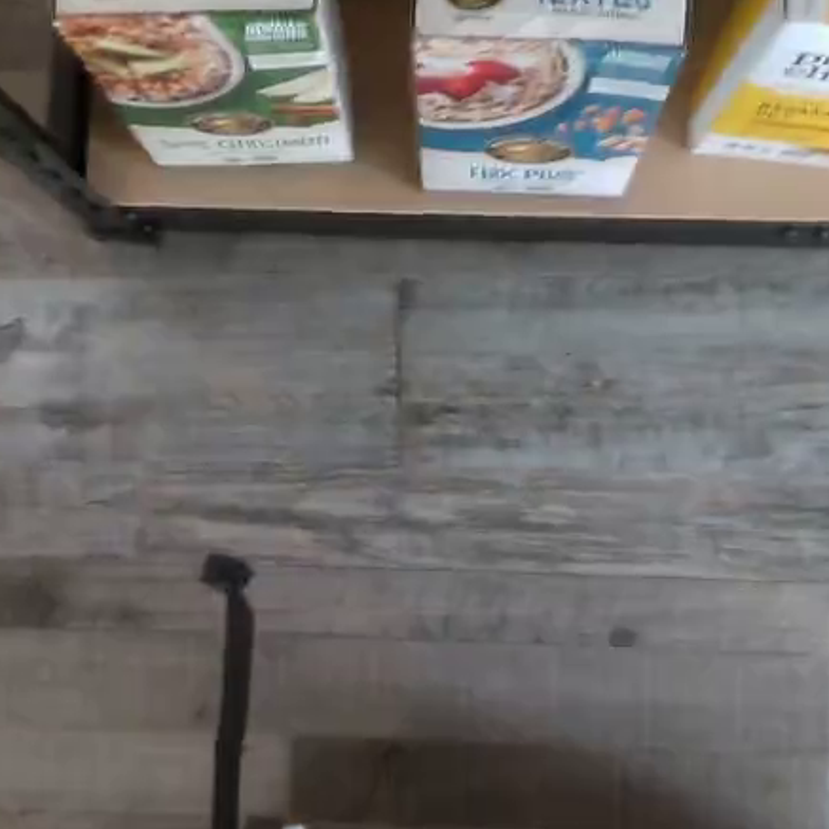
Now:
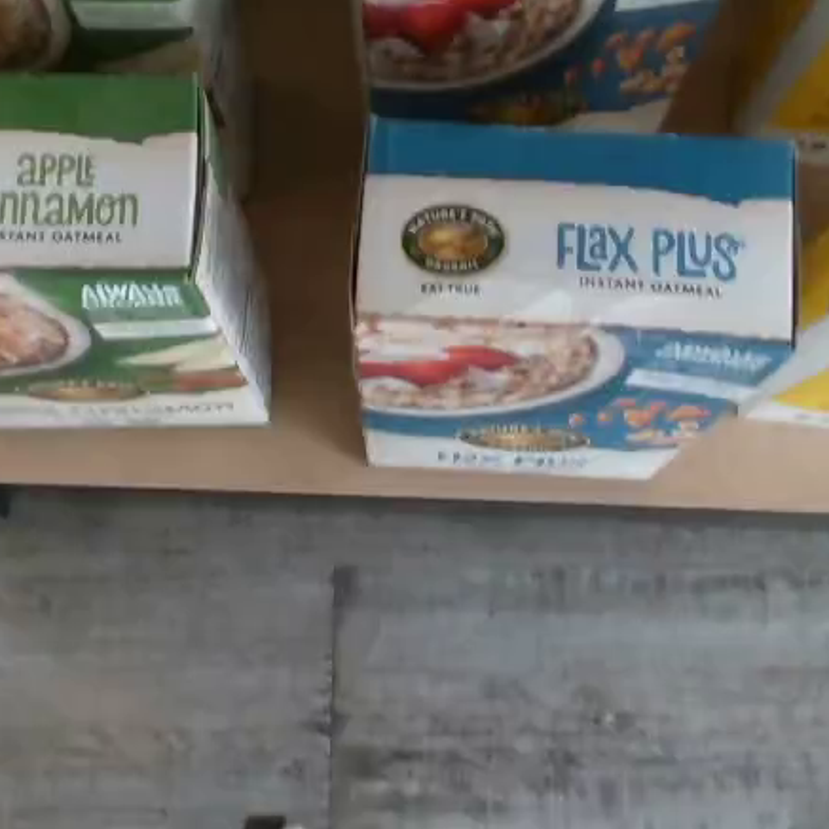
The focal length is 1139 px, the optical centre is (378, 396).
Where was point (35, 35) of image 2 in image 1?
out of view
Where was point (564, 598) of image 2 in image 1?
[567, 300]
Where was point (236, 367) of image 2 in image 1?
[334, 100]
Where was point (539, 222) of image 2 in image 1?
out of view
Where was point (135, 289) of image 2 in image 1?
[278, 25]
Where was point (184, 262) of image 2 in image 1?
[309, 5]
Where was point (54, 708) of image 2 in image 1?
[200, 380]
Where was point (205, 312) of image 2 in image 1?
[319, 45]
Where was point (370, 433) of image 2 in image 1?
[424, 153]
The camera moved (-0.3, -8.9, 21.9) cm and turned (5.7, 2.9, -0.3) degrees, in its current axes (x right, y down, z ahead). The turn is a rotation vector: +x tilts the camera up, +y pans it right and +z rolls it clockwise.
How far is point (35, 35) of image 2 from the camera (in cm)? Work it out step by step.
Match in image 1: out of view, so can't triangulate
Depth ~ 40.4 cm
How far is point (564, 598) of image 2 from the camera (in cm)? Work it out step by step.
Match in image 1: (567, 300)
Lens distortion: small
Corrected for the turn = (567, 300) rotated by (-5.7, -2.9, 0.3) degrees = (508, 415)
Parallax in y = 415 - 598 = -183 px
Pixels from centre = 415 - 396 = 19 px
Depth = (focal length * move down - pixels from centre * move ahead) / parallax = (1139 * (-8.9) - 19 * 21.9) / (-183) = (-10137.1 - 416.1) / (-183) = -10553.2 / (-183) = 57.7 cm
